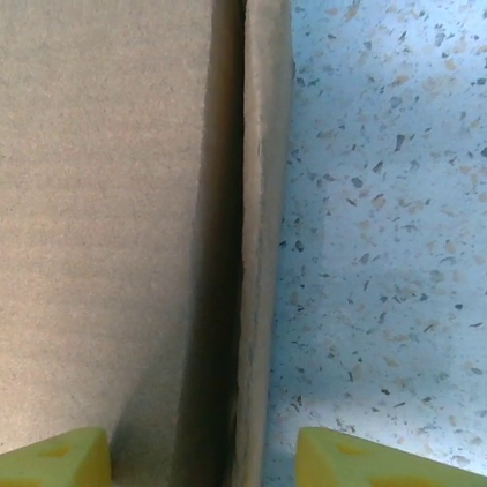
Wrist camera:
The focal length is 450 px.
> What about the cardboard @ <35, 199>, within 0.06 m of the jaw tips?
no
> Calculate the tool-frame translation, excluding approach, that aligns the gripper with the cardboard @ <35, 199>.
0.043 m to the left; 0.040 m up
